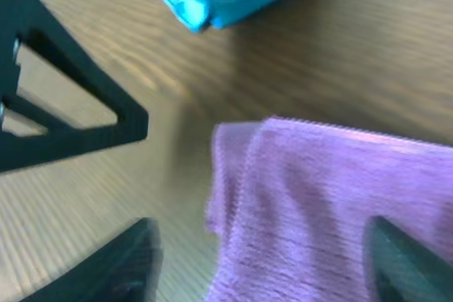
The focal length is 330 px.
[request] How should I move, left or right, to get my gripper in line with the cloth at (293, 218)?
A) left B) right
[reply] B)
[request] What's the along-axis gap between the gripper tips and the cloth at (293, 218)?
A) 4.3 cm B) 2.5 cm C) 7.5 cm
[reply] A)
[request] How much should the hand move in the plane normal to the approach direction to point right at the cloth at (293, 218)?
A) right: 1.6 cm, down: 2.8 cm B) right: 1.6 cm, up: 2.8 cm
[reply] A)
